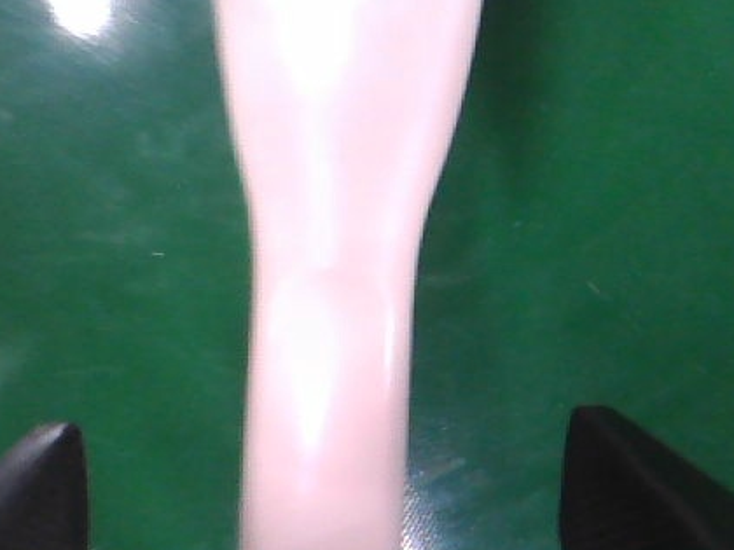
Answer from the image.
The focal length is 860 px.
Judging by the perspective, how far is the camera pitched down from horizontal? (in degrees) 74
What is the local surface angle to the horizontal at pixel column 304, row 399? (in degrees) 23
